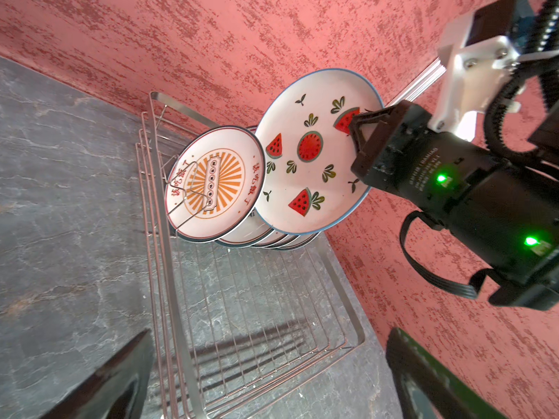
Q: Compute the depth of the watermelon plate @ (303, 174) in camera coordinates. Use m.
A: Roughly 0.325 m.
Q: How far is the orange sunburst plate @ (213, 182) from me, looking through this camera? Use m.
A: 0.360 m or so.
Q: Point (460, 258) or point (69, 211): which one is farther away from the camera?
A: Point (460, 258) sits farther back.
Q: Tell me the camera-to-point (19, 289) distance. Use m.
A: It's 0.209 m away.
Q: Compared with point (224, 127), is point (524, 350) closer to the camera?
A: no
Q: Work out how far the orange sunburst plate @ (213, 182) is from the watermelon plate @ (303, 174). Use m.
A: That's roughly 0.139 m.
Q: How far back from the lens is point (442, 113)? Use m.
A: Point (442, 113) sits about 0.187 m away.
